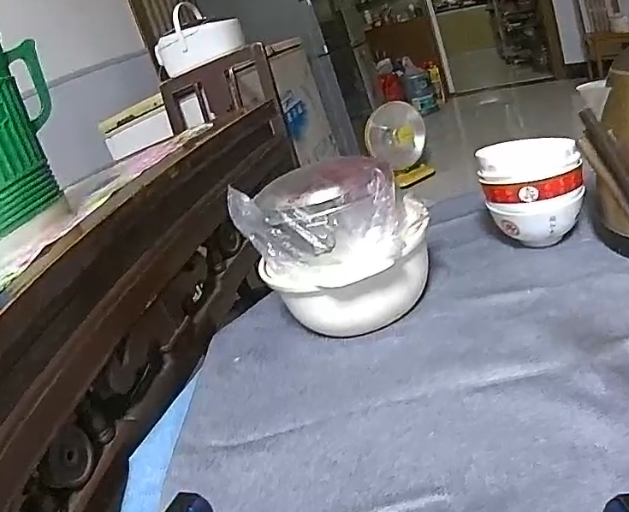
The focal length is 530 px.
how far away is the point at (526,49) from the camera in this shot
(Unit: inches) 177.2 inches
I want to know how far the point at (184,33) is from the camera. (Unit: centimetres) 175.8 centimetres
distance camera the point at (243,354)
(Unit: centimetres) 57.5 centimetres
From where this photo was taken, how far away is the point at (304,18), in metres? 2.702 metres
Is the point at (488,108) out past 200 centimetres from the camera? Yep
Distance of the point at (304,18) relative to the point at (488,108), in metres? 1.745 metres
